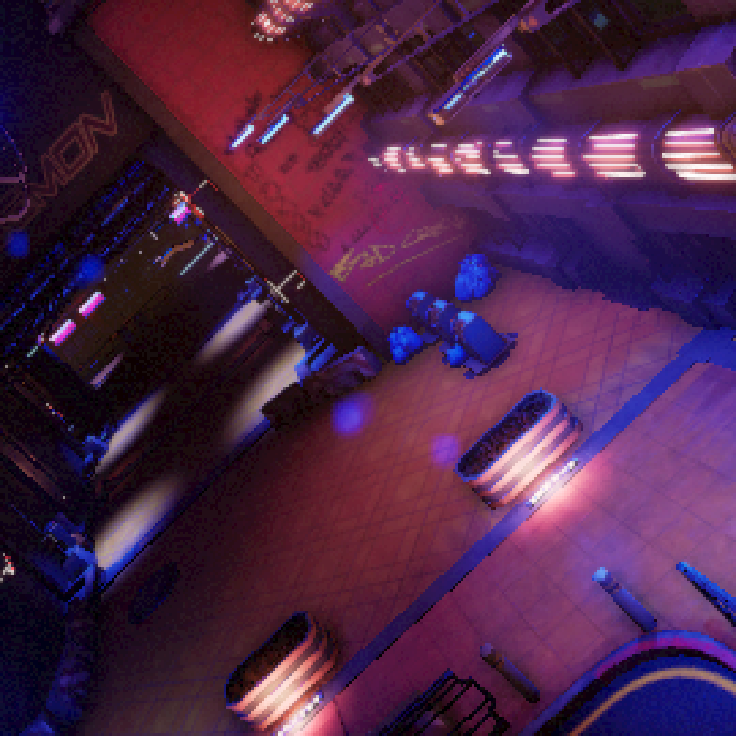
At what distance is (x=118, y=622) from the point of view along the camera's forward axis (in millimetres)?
25182

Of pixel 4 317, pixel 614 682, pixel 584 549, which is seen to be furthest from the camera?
pixel 4 317

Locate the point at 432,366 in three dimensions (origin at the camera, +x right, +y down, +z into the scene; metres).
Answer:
(1.43, -0.07, 23.32)

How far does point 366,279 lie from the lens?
81.9ft

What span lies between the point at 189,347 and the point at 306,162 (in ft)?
80.4

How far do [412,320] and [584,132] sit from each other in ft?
41.6

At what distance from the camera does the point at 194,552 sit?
2514 centimetres

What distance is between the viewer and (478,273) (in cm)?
2434

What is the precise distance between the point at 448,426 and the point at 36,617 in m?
15.5

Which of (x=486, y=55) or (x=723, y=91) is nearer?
(x=486, y=55)

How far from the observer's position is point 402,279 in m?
25.3

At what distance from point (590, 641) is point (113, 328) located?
66595mm

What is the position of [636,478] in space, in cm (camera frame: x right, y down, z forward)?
(406, 172, 1503)

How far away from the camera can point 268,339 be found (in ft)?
119

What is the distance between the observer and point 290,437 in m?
26.5

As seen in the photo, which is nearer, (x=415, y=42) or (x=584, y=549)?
(x=584, y=549)

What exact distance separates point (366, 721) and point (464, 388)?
8554 mm

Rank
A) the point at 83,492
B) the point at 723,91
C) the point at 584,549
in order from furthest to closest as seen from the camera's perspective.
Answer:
1. the point at 83,492
2. the point at 584,549
3. the point at 723,91

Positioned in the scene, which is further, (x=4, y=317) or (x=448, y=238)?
(x=4, y=317)

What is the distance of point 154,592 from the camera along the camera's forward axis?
24722mm

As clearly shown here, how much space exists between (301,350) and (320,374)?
6.17 metres

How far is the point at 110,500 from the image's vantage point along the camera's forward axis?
35399mm

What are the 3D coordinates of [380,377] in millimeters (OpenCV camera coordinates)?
(130, 233, 25166)
